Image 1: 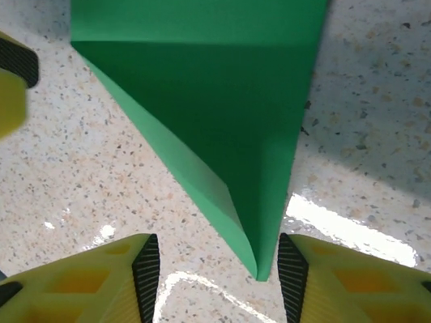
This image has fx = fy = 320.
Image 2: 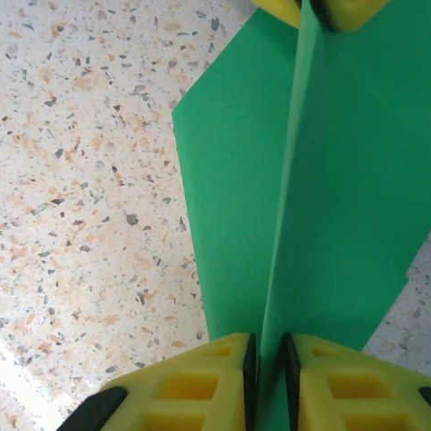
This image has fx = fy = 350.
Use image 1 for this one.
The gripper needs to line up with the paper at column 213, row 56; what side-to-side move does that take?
left 0.2 cm

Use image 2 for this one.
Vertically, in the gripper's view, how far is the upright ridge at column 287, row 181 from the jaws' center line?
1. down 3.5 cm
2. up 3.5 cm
2

